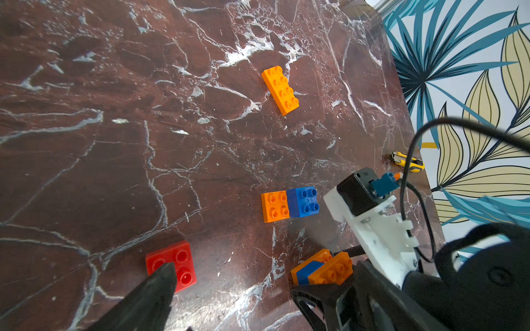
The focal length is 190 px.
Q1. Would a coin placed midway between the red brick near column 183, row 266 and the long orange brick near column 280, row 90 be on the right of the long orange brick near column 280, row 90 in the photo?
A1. no

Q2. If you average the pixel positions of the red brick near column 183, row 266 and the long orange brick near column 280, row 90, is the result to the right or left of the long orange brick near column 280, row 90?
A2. left

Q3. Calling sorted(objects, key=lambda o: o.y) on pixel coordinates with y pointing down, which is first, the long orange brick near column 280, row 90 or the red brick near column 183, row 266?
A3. the long orange brick

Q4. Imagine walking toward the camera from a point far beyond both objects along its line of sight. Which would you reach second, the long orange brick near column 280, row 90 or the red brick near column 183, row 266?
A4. the red brick

